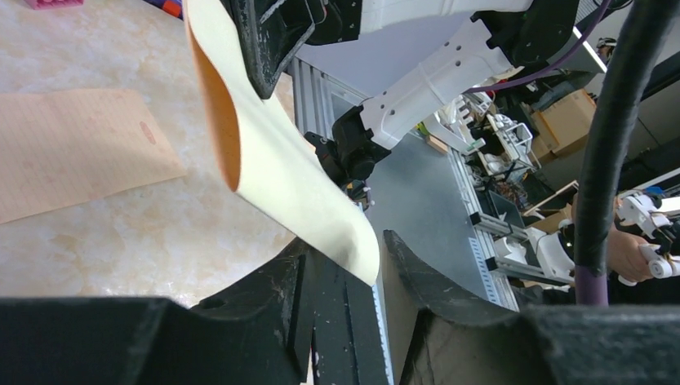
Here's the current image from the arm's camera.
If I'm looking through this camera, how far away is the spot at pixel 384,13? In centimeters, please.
31.8 cm
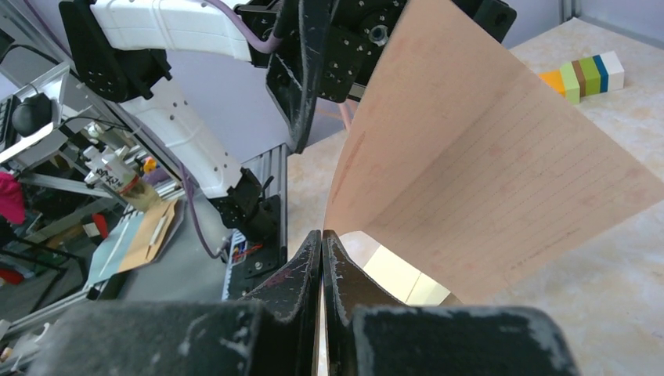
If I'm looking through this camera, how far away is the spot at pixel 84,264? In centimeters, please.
272.2 cm
